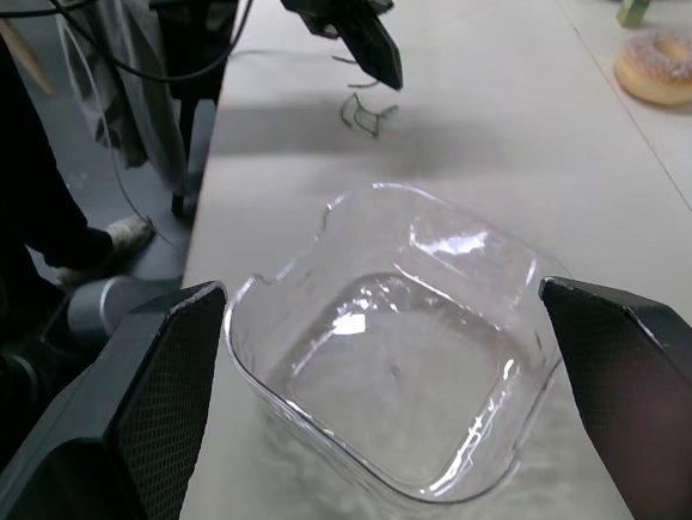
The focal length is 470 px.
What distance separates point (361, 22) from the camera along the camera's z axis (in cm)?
34.8

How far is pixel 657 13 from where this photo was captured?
52.9 centimetres

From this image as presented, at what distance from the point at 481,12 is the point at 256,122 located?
30.8cm

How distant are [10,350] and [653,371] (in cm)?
36.0

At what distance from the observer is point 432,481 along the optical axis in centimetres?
25.1

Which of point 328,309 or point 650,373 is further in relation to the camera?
point 328,309

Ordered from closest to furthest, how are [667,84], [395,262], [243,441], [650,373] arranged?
[650,373]
[243,441]
[395,262]
[667,84]

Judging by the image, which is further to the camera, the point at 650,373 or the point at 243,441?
the point at 243,441

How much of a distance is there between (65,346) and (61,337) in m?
0.010

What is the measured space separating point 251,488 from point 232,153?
276 millimetres

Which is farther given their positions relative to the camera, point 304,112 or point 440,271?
point 304,112

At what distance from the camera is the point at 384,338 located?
0.304 meters

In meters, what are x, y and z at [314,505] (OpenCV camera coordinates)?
(-0.017, 0.129, 0.247)

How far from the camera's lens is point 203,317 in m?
0.085

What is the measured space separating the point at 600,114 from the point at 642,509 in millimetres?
443

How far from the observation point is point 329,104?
45.0 centimetres

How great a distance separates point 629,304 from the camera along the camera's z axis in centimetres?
7.6

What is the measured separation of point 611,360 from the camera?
77 mm

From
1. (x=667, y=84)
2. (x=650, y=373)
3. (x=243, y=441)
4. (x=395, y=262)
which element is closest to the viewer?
(x=650, y=373)

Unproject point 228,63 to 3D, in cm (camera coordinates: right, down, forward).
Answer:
(-12.5, -20.8, 49.6)

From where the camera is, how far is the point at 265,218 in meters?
0.368

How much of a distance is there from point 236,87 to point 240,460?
35.9cm

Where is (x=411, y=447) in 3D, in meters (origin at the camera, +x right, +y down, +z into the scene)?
(0.037, 0.105, 0.263)
